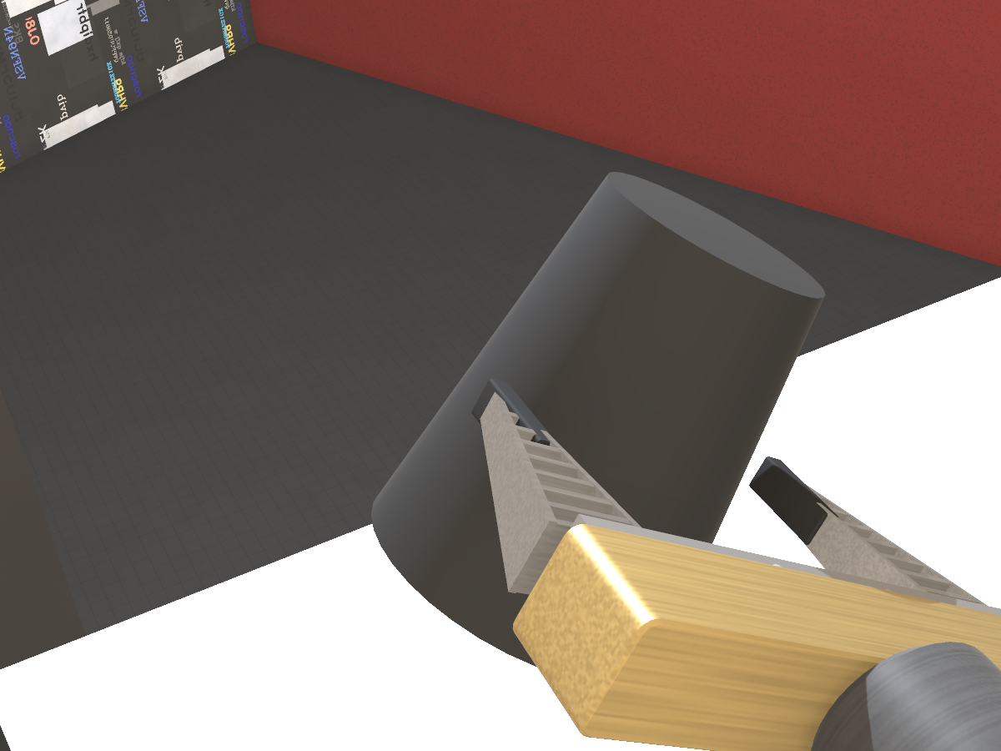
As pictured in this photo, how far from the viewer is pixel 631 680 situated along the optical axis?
239 mm

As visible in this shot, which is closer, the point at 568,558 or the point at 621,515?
the point at 568,558

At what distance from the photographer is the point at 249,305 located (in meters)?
2.451

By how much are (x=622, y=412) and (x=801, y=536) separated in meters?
0.066

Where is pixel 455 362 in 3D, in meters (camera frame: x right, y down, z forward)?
(-0.071, -0.020, 2.282)

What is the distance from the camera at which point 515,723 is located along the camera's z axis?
0.647m

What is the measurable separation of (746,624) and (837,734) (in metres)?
0.030

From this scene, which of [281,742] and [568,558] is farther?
[281,742]

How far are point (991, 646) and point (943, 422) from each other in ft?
1.666

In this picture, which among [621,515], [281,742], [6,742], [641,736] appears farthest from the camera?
[281,742]

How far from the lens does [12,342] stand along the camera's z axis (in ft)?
7.915

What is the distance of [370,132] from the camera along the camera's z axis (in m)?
2.927

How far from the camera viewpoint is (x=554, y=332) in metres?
0.335

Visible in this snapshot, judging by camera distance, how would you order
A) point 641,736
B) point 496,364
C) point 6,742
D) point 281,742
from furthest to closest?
1. point 281,742
2. point 6,742
3. point 496,364
4. point 641,736

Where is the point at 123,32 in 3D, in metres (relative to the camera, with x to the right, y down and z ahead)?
(-0.780, -0.710, 3.021)

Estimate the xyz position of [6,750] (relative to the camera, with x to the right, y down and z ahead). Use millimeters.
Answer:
(-166, 126, 491)

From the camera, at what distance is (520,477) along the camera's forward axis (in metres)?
0.285

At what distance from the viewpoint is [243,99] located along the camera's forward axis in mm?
3088

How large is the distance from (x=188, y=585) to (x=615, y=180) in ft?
5.483

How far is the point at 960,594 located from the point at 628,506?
0.084m

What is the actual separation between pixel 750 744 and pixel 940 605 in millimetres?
71

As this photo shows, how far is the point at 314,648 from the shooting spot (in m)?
0.691

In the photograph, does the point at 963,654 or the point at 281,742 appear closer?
the point at 963,654
